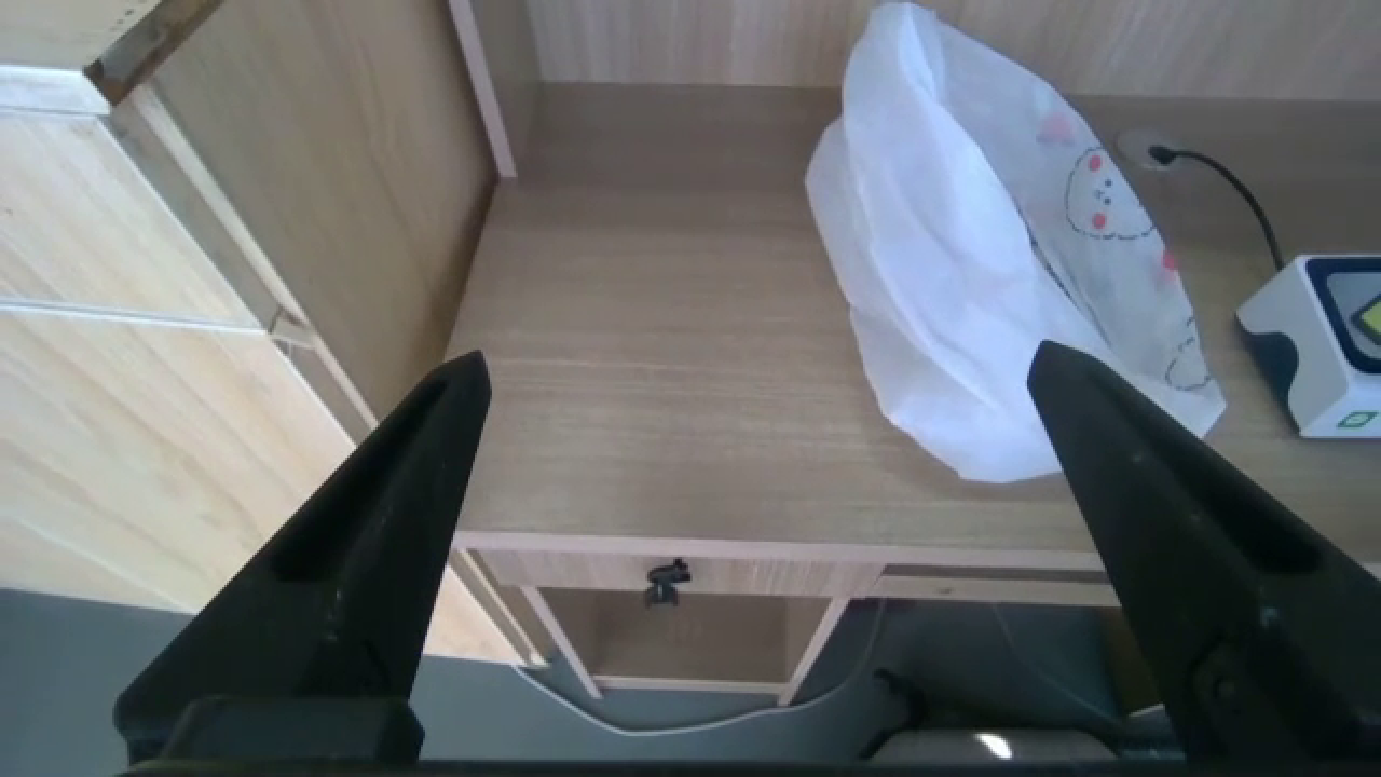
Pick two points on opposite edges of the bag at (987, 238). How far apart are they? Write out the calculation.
Physical span ≈ 22.4 cm
Endpoints: (843, 290), (1132, 188)
Apparent span = sqrt((1132 - 843)^2 + (290 - 188)^2) = 306 px
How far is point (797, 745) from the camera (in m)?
1.020
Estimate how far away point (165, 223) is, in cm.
32.0
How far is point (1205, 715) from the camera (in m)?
0.084
